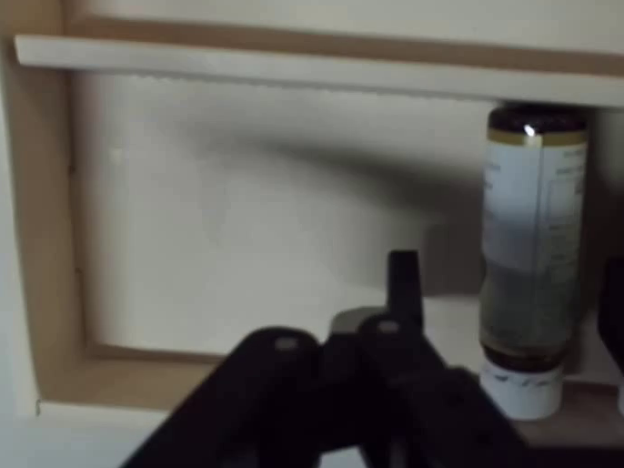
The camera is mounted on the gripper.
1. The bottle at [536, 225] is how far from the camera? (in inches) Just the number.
6.4
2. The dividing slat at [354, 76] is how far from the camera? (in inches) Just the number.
6.4
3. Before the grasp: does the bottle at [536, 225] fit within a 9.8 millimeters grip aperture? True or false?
False
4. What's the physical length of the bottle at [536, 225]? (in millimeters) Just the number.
82
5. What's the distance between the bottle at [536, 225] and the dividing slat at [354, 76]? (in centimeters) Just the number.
5.7
